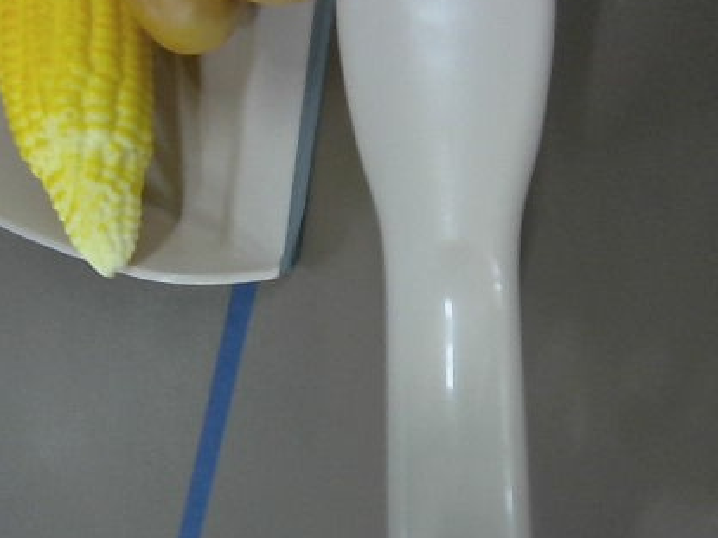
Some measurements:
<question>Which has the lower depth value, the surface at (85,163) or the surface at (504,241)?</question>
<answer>Going with the surface at (504,241).</answer>
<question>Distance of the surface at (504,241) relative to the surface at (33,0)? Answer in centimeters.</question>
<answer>Straight line: 15.0 centimeters.</answer>
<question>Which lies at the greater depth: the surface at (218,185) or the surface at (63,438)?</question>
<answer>The farther one is the surface at (63,438).</answer>
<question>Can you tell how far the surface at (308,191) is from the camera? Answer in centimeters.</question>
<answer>That's 24.1 centimeters.</answer>
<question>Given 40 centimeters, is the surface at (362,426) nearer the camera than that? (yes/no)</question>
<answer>yes</answer>
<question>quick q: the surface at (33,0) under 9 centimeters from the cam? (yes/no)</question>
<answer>no</answer>
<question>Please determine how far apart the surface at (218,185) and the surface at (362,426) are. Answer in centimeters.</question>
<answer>Somewhere around 8.7 centimeters.</answer>
